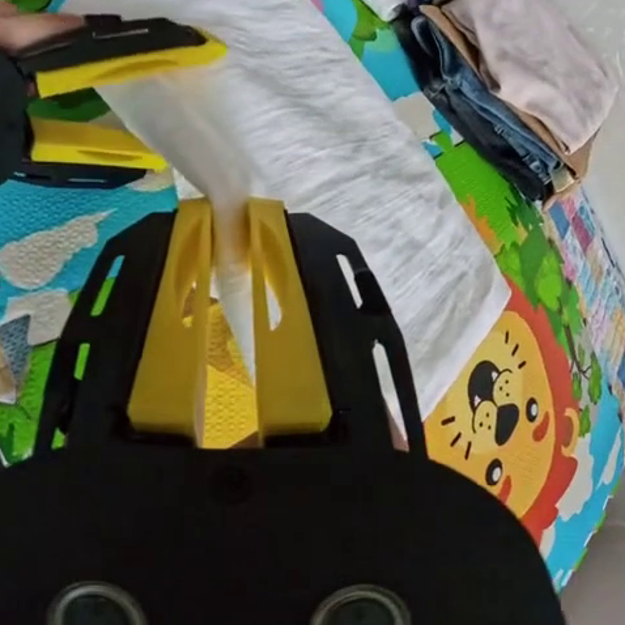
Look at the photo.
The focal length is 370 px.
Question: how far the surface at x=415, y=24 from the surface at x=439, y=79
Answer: 11.9 cm

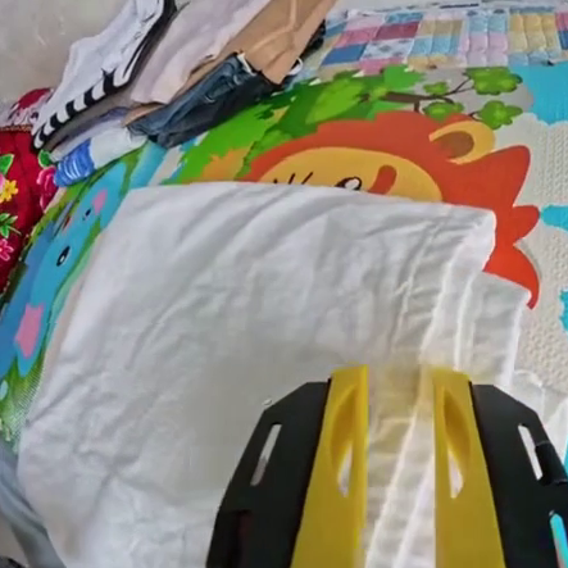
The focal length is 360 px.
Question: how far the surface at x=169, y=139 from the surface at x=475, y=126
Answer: 71.9 cm

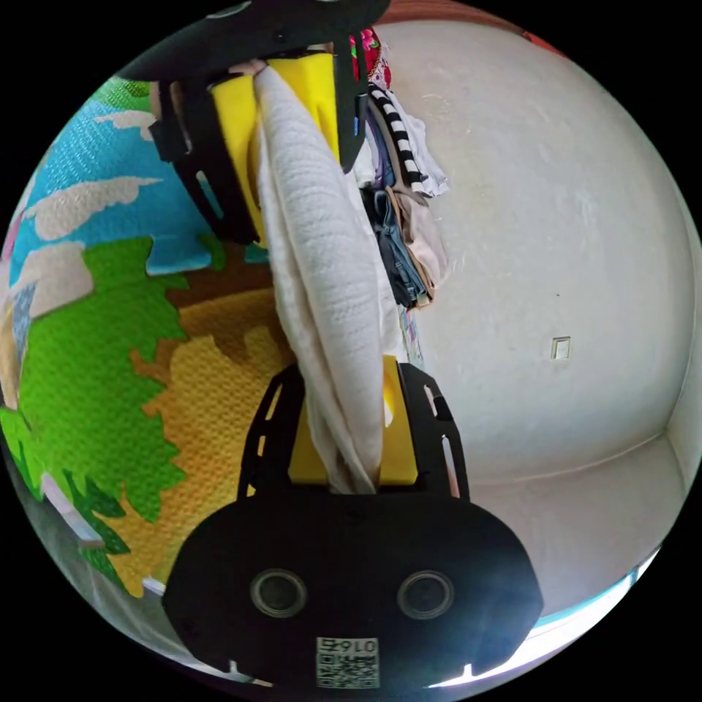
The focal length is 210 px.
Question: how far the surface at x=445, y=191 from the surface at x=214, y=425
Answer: 126.8 cm

